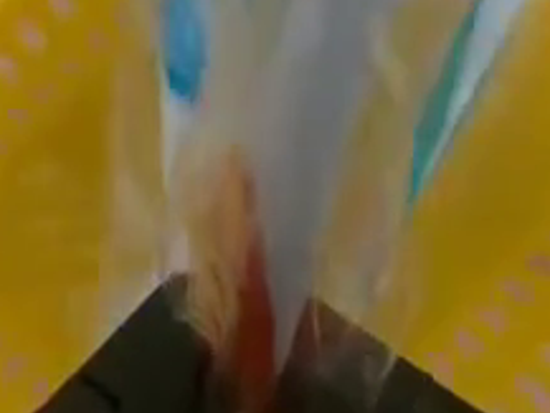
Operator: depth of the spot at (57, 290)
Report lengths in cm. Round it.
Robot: 16 centimeters
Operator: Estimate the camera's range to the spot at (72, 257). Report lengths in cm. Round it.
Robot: 16 centimeters
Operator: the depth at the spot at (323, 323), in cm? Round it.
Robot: 9 centimeters
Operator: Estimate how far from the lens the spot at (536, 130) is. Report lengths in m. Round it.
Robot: 0.17 meters
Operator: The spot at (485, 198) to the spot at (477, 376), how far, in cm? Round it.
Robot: 4 centimeters
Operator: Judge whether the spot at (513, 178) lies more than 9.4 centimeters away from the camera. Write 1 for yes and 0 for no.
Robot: 1
